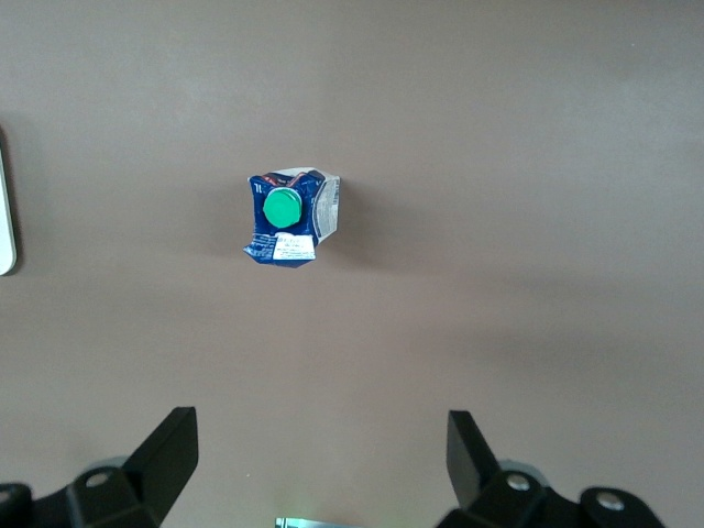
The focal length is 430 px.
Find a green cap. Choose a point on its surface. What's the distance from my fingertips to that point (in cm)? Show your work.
Where the fingertips would meet: at (326, 420), depth ≈ 16.4 cm
Green cap: at (282, 204), depth ≈ 35.8 cm
Forward = object depth - fingertip depth = 35.8 - 16.4 = 19.4 cm
Right of the fingertips ≈ -5.0 cm
Down from the fingertips ≈ -11.2 cm
Total distance = sqrt(forward^2 + right^2 + down^2) = sqrt(19.4^2 + (-5.0)^2 + (-11.2)^2) = 23.0 cm
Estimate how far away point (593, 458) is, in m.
0.624
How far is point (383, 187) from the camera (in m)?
0.545
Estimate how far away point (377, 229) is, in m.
0.559
